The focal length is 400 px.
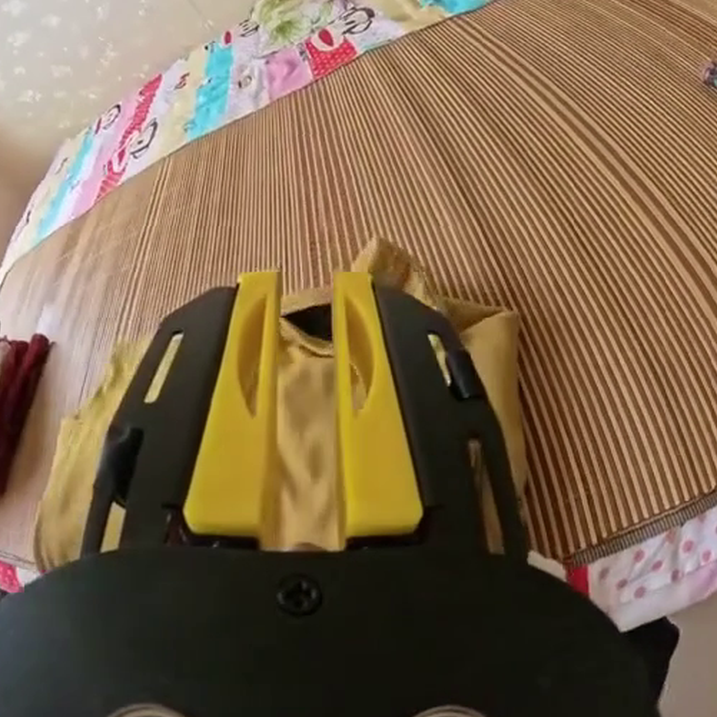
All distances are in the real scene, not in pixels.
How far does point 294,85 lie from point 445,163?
0.525 metres

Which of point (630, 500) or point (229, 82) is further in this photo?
point (229, 82)

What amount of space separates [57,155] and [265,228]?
5.780 feet

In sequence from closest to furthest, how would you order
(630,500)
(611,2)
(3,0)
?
1. (630,500)
2. (611,2)
3. (3,0)

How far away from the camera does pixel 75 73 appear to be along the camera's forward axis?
3.786 ft

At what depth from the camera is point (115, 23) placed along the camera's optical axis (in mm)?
1025

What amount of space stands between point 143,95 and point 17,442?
139.5 centimetres

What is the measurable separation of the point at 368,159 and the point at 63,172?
1.487 m

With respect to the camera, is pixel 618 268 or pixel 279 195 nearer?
pixel 618 268

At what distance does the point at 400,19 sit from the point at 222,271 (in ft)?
2.442

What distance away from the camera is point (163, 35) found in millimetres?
1132

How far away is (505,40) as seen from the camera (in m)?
0.560

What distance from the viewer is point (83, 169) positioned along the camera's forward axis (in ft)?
3.702

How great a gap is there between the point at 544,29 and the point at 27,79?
2011mm

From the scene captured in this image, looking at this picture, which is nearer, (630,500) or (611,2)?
(630,500)

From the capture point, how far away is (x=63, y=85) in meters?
1.181

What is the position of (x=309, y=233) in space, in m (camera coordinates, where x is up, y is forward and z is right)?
(0.175, 0.545, -0.067)

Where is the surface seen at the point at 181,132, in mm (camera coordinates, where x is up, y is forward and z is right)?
(598, 889, -469)

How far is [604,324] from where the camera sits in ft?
1.138

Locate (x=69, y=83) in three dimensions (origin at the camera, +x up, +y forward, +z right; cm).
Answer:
(117.9, 118.6, -126.3)

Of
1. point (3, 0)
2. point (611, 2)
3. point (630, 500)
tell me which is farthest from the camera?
point (3, 0)

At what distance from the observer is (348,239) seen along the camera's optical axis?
51.3 centimetres

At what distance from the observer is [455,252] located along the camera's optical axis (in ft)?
1.447
